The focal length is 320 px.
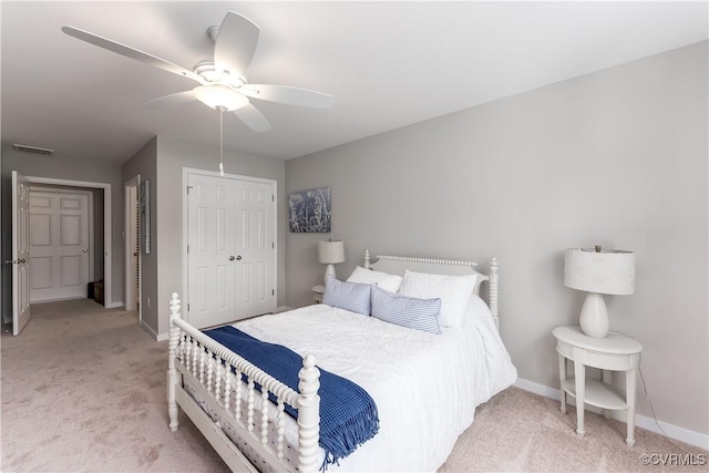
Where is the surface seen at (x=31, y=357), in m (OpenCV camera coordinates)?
(-3.27, 1.22, 3.19)

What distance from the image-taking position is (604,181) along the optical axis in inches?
88.8

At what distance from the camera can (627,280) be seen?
6.28ft

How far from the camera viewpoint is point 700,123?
1.92 metres

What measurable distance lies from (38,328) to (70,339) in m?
0.87

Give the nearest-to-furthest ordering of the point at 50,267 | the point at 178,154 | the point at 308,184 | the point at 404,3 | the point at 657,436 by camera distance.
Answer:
1. the point at 404,3
2. the point at 657,436
3. the point at 178,154
4. the point at 308,184
5. the point at 50,267

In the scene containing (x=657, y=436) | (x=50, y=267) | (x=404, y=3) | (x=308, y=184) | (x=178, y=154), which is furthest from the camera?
(x=50, y=267)

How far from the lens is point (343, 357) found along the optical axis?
5.79 ft

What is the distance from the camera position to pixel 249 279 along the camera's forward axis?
181 inches

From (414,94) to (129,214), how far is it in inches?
195

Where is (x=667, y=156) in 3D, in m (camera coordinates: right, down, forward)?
(2.01, -0.51, 2.03)

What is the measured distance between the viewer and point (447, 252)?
10.1 feet

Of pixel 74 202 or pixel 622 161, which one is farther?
pixel 74 202

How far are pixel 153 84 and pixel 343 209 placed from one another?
2311mm

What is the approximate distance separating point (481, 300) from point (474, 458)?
3.73ft

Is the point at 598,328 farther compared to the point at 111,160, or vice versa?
the point at 111,160

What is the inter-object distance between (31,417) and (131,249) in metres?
3.44

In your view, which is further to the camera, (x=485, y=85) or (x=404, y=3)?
(x=485, y=85)

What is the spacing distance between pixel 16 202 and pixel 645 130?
251 inches

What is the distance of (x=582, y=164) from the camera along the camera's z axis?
2338mm

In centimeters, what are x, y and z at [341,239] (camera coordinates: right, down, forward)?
(-17, 4, 409)

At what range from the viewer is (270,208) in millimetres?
4836

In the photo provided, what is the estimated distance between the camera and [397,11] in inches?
64.3
